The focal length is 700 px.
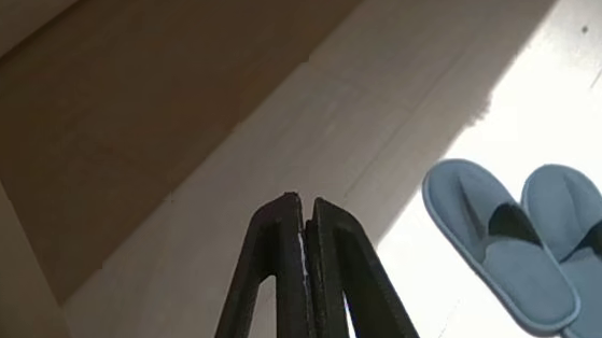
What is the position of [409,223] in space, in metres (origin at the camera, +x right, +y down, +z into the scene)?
(0.141, 0.073, 0.931)

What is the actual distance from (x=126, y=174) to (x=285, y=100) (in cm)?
26.5

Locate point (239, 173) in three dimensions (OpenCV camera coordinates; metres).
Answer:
(-0.086, 0.008, 0.968)

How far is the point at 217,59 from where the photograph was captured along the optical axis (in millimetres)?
1110

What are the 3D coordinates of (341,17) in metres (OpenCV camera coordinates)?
(0.064, -0.244, 1.188)

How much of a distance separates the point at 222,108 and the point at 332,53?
0.678ft

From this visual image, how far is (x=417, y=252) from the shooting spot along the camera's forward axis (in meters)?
0.90

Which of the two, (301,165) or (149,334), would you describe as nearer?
(149,334)

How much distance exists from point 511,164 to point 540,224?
0.12m

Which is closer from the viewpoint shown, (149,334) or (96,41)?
(149,334)

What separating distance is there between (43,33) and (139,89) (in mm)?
210

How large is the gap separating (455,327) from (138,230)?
0.41 metres

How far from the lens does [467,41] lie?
116.7cm

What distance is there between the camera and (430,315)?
841mm

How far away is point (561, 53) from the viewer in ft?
3.80

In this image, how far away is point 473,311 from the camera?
2.794 ft

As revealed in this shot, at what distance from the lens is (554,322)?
0.84m

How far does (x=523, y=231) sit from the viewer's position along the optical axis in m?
0.89

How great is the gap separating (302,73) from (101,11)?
0.36 metres

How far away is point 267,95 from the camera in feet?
3.50
